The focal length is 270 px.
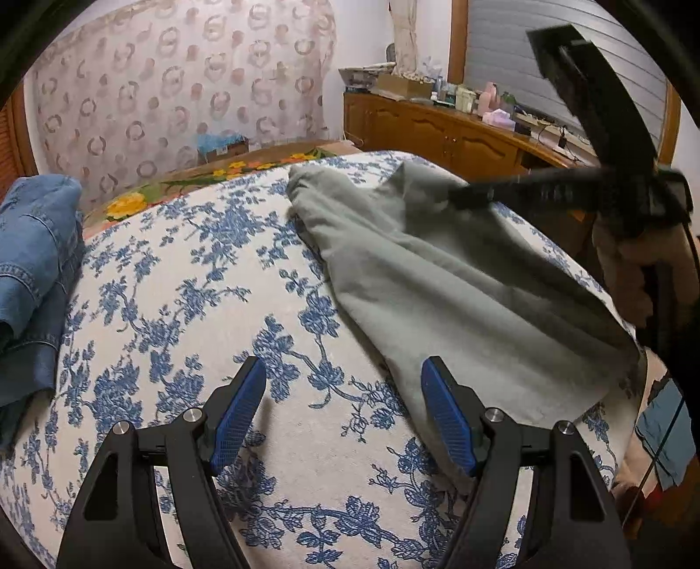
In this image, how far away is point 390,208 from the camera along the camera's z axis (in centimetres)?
20.0

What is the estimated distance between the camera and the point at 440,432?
0.08m

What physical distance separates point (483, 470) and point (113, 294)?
0.812ft

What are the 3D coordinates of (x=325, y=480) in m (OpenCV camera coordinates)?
(-0.008, 0.078, 0.094)

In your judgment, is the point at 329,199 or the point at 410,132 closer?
the point at 329,199

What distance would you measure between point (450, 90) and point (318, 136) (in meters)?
1.01

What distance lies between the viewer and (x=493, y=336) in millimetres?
123

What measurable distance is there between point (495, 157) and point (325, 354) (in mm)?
1254

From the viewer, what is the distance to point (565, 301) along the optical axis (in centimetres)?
14.4

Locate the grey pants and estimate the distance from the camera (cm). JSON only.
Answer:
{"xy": [438, 285], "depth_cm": 13.6}

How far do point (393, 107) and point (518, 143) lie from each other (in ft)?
2.72

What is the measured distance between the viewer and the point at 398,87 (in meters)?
1.27

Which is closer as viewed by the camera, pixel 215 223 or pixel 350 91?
pixel 215 223

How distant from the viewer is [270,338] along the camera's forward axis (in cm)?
14.3

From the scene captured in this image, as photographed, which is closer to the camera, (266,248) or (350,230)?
(350,230)

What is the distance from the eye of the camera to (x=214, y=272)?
0.18 metres

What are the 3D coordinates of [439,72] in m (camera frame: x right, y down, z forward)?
(0.625, -1.445, 1.227)

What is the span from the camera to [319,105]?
1599mm

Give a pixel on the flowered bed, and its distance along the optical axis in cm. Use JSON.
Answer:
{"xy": [184, 307], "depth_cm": 15.5}

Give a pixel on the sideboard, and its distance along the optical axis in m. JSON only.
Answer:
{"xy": [460, 127], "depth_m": 1.043}
